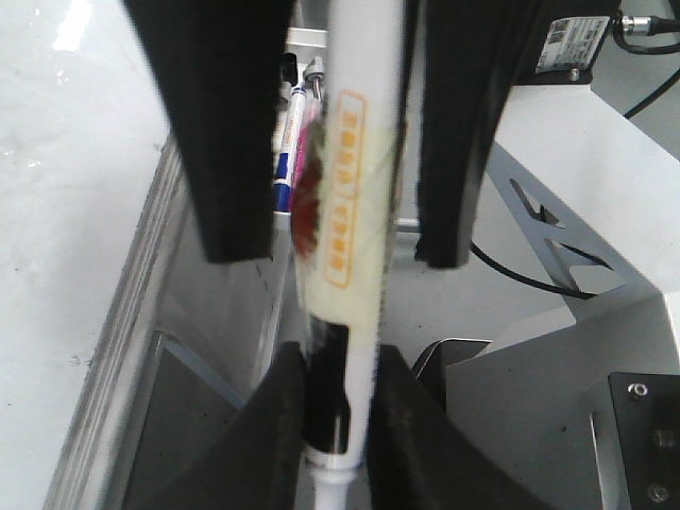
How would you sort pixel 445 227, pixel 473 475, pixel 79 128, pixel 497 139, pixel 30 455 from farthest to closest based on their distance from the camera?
pixel 497 139, pixel 79 128, pixel 30 455, pixel 445 227, pixel 473 475

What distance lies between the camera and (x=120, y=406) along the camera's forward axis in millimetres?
218

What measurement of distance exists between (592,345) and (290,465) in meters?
0.505

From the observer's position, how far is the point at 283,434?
0.077 m

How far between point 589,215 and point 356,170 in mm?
383

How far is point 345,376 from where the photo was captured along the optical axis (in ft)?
0.333

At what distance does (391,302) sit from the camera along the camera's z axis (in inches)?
45.50

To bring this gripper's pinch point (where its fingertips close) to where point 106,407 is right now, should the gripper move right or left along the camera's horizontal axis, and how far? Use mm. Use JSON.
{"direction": "left", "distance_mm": 95}

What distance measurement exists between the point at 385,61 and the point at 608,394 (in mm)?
282

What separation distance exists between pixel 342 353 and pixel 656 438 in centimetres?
25.3

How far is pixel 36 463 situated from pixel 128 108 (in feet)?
0.540

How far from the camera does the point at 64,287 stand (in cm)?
22.0

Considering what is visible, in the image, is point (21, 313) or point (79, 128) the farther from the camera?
point (79, 128)

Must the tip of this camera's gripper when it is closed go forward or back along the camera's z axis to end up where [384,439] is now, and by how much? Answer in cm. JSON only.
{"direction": "back", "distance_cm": 2.6}

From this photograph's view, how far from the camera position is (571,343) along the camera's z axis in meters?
0.538

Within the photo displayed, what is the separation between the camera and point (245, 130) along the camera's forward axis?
0.305 feet

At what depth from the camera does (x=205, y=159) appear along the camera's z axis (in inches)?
3.61

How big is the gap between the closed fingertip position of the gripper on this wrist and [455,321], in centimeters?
104.2

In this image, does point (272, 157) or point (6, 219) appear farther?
point (6, 219)

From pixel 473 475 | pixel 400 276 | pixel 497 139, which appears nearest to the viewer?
pixel 473 475

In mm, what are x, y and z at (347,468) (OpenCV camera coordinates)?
(1, 47, 105)

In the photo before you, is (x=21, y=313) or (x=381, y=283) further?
(x=21, y=313)

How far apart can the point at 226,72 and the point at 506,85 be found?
46 mm

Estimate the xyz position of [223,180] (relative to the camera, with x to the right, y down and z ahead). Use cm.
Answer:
(-2.1, -1.0, 9.4)

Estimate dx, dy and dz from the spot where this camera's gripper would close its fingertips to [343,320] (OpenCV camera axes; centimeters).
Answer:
(0.1, -1.7, -1.6)

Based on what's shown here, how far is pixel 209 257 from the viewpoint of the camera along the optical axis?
0.332 feet

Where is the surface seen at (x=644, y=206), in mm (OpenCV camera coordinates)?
(241, -22, 420)
